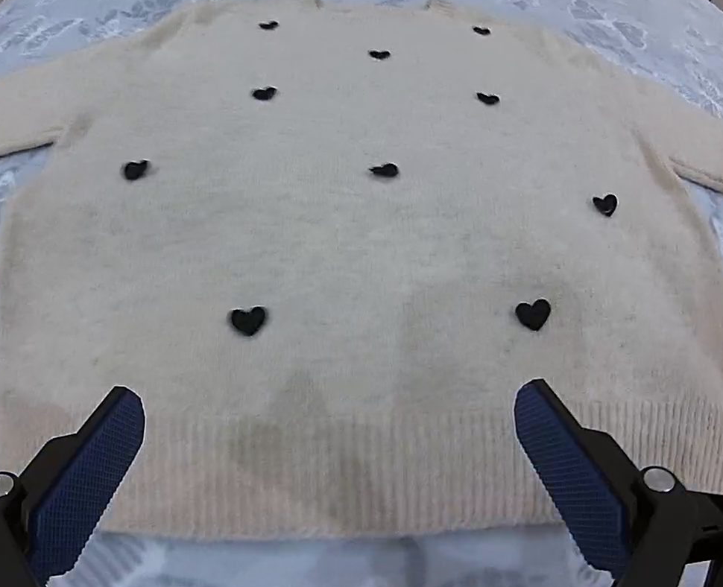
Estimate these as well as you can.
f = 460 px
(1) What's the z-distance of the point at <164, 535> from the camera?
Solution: Around 172mm
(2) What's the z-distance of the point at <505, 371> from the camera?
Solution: Around 225mm
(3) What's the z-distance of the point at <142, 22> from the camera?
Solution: Around 433mm
